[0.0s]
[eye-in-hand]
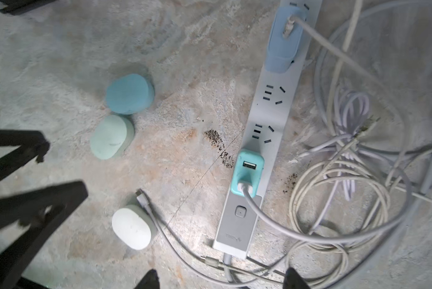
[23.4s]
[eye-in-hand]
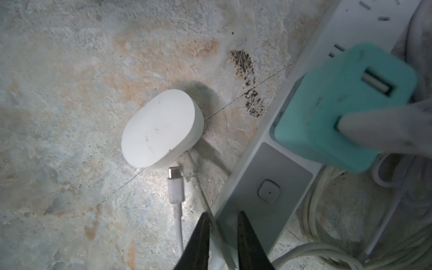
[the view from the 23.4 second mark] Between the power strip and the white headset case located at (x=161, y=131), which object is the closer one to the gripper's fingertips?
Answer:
The power strip.
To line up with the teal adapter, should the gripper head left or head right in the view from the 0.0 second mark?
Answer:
Right.
